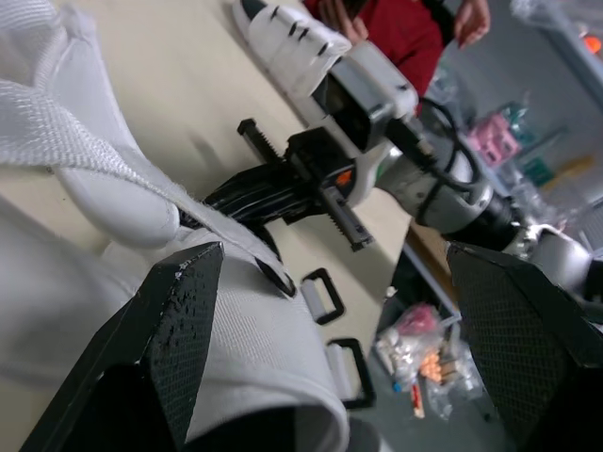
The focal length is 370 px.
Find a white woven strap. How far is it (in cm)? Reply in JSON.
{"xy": [298, 49], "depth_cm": 38.9}
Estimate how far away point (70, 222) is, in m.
0.165
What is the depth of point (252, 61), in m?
0.396
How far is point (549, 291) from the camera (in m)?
0.069
